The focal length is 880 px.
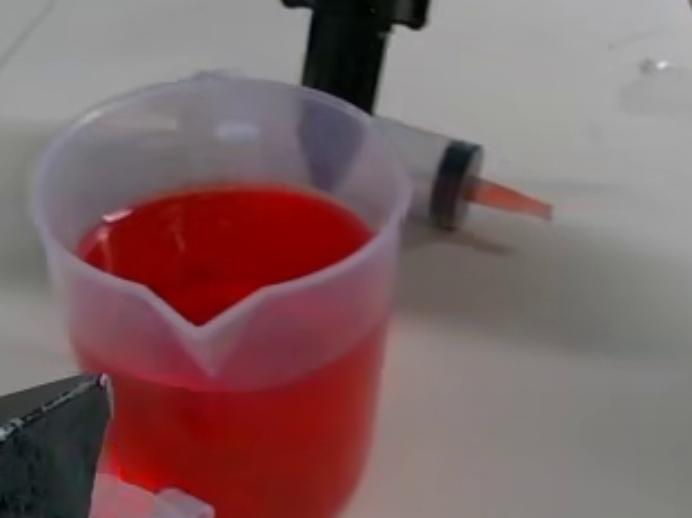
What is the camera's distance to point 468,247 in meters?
0.361

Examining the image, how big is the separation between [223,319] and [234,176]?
0.085 metres

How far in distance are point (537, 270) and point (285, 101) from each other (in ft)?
0.493

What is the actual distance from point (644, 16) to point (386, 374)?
0.351m

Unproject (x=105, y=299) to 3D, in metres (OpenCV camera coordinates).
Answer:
(-0.052, 0.009, 0.190)

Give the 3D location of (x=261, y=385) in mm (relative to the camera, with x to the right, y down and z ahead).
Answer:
(-19, 29, 200)

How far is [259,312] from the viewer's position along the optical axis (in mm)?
185

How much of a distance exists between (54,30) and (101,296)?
34.8 centimetres

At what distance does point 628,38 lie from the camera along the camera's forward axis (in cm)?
52.4

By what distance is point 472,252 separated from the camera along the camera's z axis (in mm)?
360

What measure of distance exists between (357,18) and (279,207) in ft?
0.302

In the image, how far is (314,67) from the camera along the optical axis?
32.4 cm

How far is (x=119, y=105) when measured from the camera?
0.239 m

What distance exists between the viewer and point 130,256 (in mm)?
242

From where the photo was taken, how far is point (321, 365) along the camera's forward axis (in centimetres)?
20.8

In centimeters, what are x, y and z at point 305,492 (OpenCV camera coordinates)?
(-1.1, 6.3, 23.3)

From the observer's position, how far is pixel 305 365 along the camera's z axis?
20.4 cm
